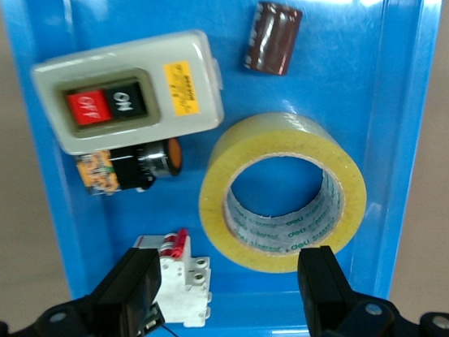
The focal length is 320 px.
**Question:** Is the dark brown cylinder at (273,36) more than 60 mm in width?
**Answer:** No.

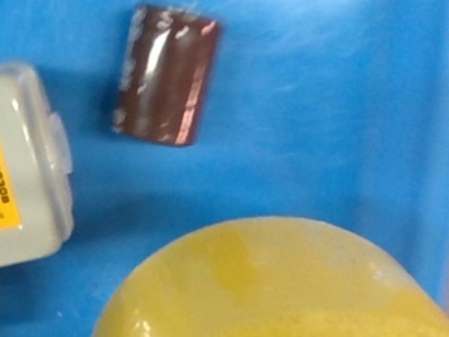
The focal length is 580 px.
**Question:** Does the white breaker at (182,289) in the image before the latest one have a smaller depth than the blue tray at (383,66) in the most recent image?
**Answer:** No.

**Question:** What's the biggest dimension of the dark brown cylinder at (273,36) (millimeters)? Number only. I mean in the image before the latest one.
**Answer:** 42

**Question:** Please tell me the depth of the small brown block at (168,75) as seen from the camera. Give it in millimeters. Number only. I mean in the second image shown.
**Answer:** 187

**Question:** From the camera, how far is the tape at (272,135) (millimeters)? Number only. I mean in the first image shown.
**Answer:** 195

